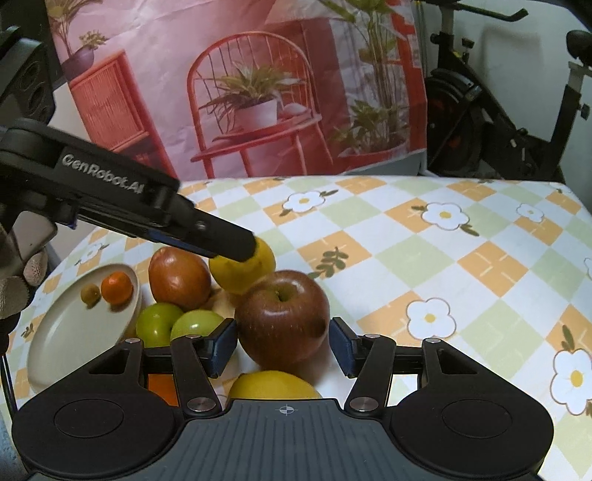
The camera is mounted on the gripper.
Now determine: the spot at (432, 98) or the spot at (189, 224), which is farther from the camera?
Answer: the spot at (432, 98)
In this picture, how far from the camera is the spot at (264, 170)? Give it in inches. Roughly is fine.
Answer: about 36 inches
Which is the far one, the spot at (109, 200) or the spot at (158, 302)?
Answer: the spot at (158, 302)
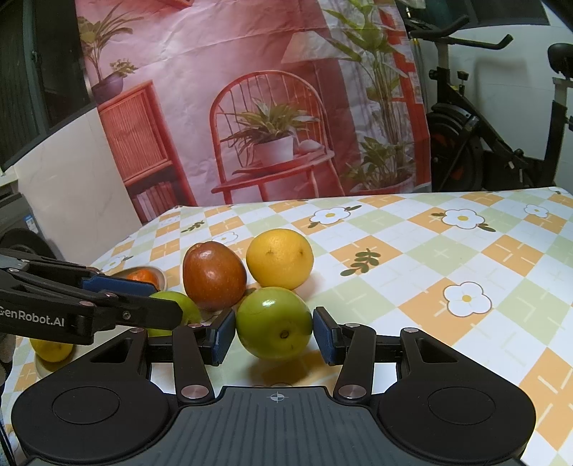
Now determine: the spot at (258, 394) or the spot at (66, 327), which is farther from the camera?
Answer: the spot at (66, 327)
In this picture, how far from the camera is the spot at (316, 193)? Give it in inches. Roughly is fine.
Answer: about 38 inches
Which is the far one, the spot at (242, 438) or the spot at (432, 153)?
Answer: the spot at (432, 153)
